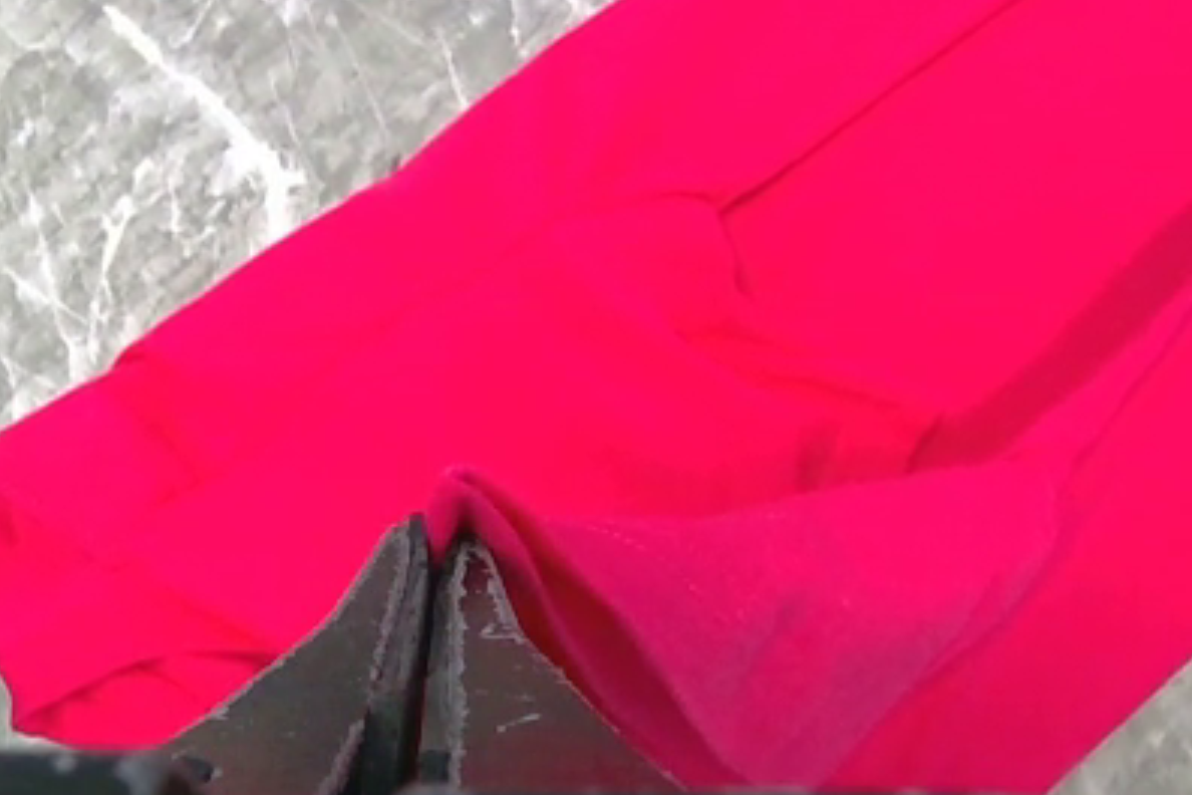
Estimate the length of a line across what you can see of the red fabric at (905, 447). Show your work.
Real span ≈ 26.6 cm
Opposite edges: (599, 16), (1107, 730)
Span in pixels = √((1107 - 599)² + (730 - 16)²) = 876 px
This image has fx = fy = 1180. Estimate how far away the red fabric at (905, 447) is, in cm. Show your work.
Depth = focal length × real span / span in pixels = 1180 × 26.6 / 876 = 35.8 cm
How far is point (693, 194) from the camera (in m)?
0.369
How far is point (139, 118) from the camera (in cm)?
39.7
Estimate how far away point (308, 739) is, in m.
0.083
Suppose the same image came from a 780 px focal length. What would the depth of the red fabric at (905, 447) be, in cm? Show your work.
Depth = focal length × real span / span in pixels = 780 × 26.6 / 876 = 23.7 cm
